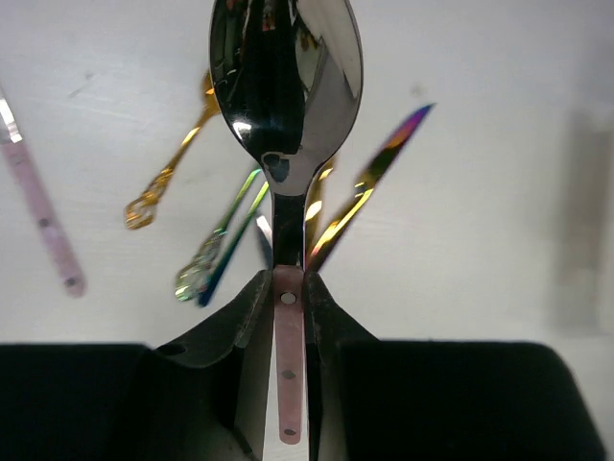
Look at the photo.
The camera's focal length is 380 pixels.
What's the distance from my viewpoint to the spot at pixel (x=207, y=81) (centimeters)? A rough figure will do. 30
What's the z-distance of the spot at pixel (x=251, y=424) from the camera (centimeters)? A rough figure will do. 9
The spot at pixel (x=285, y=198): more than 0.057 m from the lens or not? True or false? True
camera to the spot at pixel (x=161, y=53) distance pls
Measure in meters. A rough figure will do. 0.29
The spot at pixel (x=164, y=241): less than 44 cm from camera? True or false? True
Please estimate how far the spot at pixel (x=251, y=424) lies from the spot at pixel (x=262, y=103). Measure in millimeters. 89
